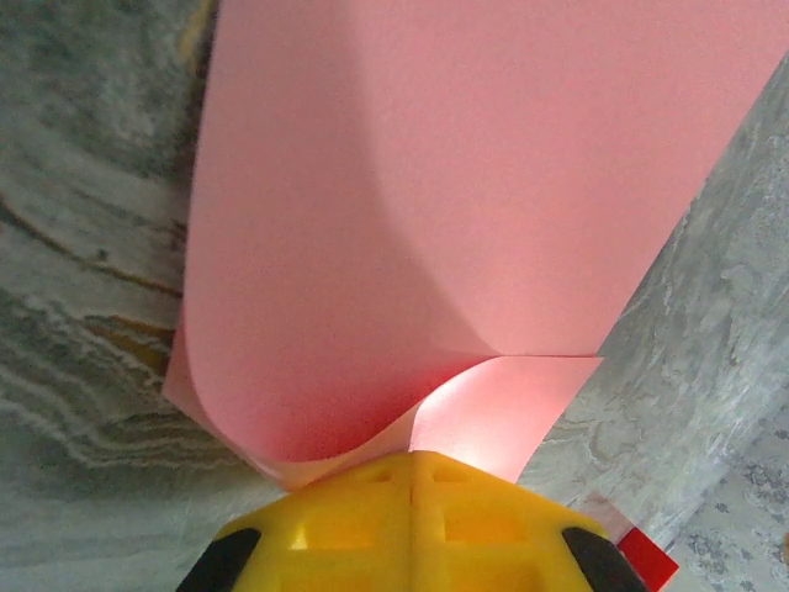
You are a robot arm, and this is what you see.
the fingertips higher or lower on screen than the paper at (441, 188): lower
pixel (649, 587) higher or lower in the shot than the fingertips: lower
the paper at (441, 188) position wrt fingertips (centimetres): 0.4 right; 5.7 up; 0.6 back
